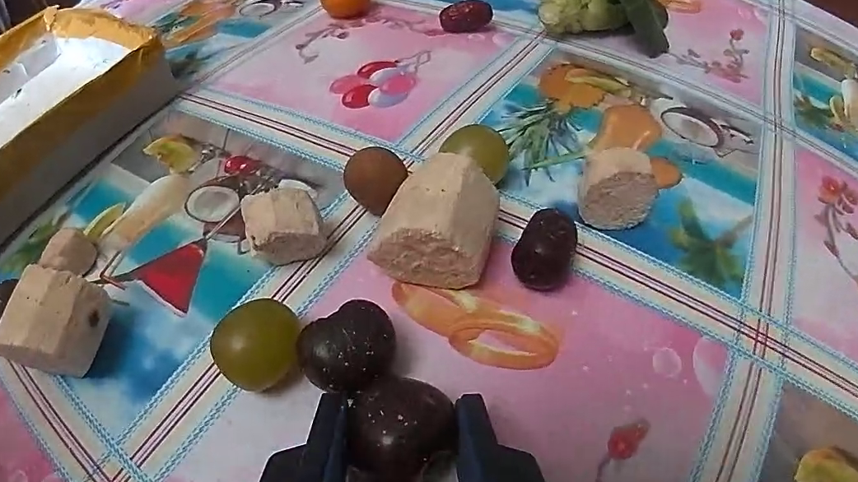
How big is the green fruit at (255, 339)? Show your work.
True size ≈ 2.5 cm
Edges: (253, 391), (257, 299)
Size in pixels = √((257 - 253)² + (391 - 299)²) = 92 px
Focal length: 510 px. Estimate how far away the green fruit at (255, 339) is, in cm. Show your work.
Depth = focal length · true size / size in pixels = 510 · 2.5 / 92 = 13.9 cm
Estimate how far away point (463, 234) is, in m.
0.137
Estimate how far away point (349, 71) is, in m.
0.242
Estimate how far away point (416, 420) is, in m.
0.109
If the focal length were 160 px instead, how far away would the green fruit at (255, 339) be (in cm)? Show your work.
Depth = focal length · true size / size in pixels = 160 · 2.5 / 92 = 4.3 cm
